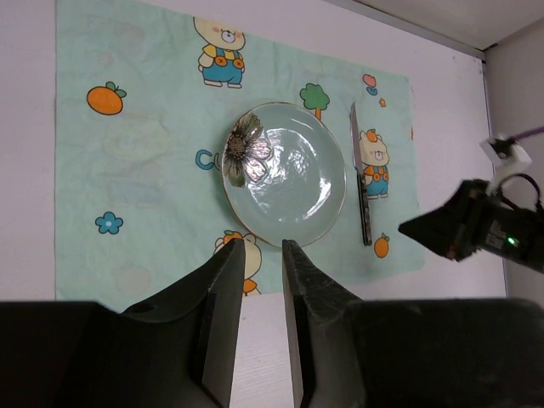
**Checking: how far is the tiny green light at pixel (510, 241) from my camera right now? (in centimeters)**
35.7 centimeters.

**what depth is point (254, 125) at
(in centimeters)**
44.3 centimeters.

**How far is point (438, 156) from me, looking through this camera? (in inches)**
25.8 inches.

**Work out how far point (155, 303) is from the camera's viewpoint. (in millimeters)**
77 millimeters.

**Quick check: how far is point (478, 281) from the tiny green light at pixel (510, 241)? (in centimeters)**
39.1 centimeters.

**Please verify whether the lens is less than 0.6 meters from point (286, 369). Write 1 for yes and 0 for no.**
1

